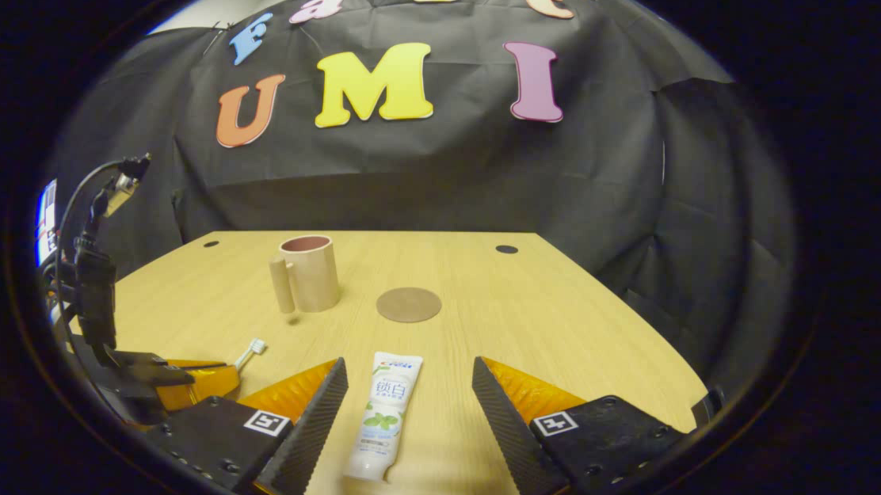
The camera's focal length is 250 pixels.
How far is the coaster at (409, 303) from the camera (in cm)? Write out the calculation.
True size ≈ 8.8 cm
Edges: (376, 305), (441, 305)
Size in pixels = 441 - 376 = 65 px
Depth = focal length · true size / size in pixels = 250 · 8.8 / 65 = 33.8 cm
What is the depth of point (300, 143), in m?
0.640
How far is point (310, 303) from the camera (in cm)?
30.9
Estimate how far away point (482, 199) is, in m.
0.653
